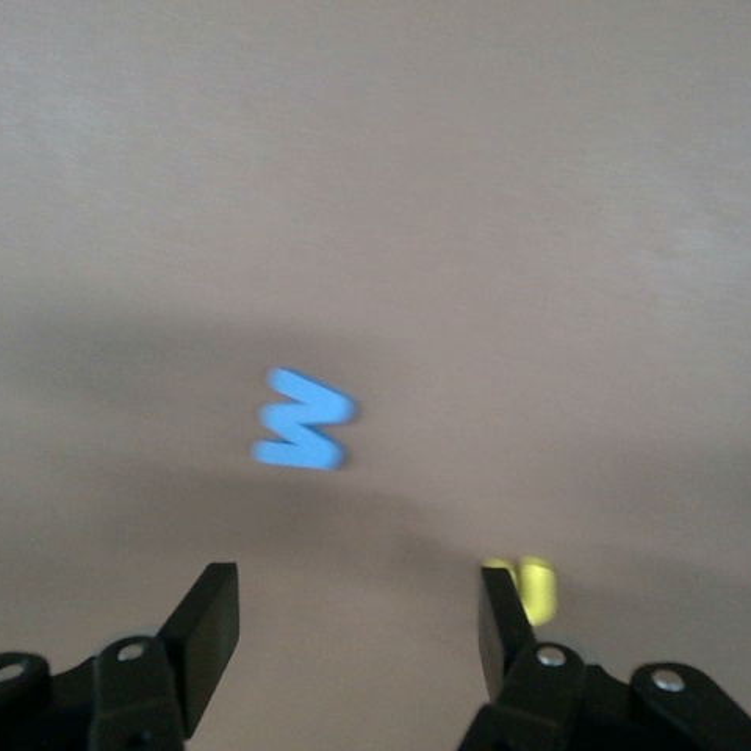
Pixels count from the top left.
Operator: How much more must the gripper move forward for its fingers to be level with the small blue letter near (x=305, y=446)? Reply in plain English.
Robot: In the gripper's forward direction, the gap from the tips to the small blue letter near (x=305, y=446) measures 7.5 cm.
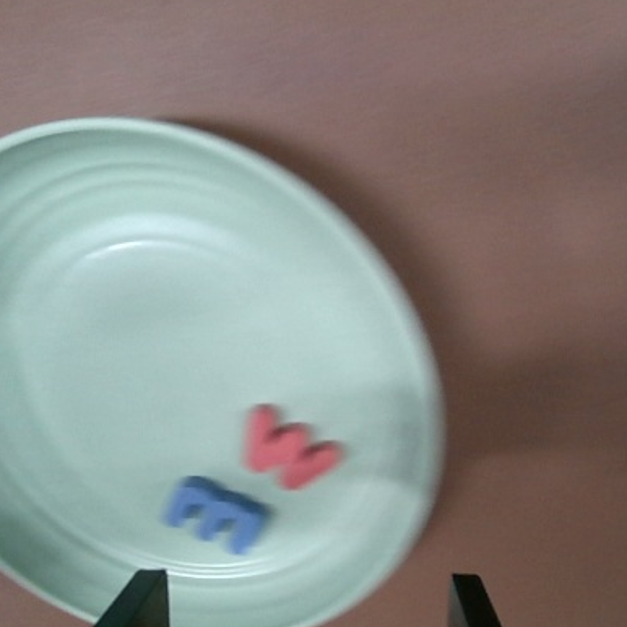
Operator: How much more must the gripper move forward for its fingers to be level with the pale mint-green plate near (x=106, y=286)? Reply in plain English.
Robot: In the gripper's forward direction, the gap from the tips to the pale mint-green plate near (x=106, y=286) measures 6.8 cm.
